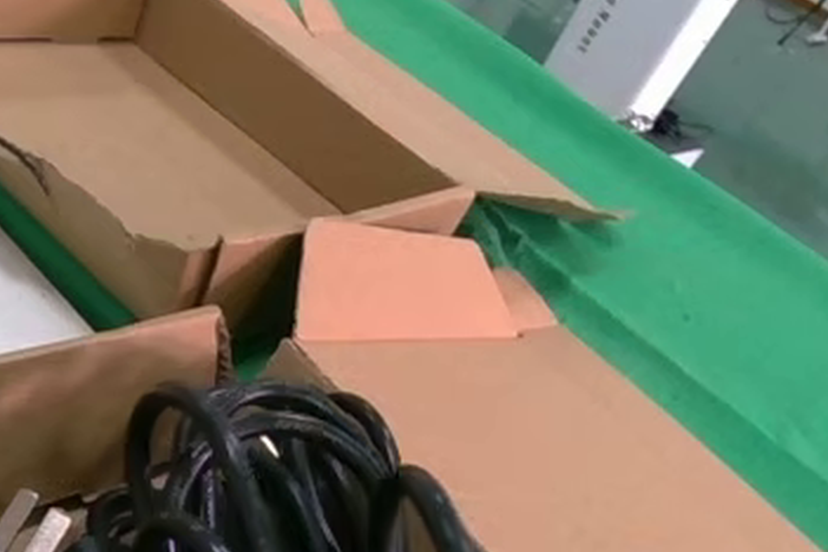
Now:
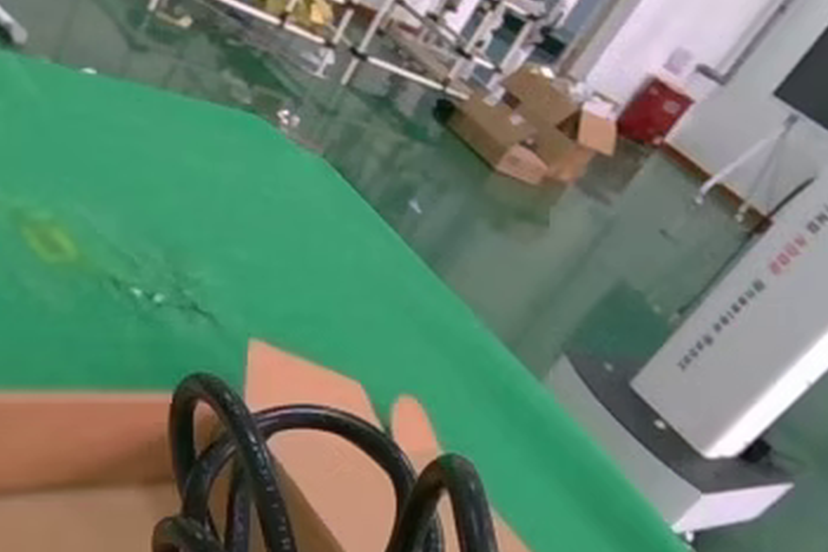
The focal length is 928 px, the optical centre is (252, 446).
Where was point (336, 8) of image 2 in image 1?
out of view
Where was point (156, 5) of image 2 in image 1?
out of view
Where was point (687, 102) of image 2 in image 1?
out of view
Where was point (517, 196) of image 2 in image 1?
out of view
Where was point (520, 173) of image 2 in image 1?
out of view
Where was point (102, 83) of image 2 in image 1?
out of view
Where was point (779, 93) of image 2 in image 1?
out of view
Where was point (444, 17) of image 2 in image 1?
out of view
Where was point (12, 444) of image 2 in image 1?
out of view
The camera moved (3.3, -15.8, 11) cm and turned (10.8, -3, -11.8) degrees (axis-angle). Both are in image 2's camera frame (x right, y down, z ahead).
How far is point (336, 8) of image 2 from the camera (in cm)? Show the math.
In image 1: out of view, so can't triangulate
Depth by eye ≈ 459.2 cm
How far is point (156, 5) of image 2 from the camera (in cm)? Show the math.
In image 1: out of view, so can't triangulate
Depth by eye ≈ 411.9 cm
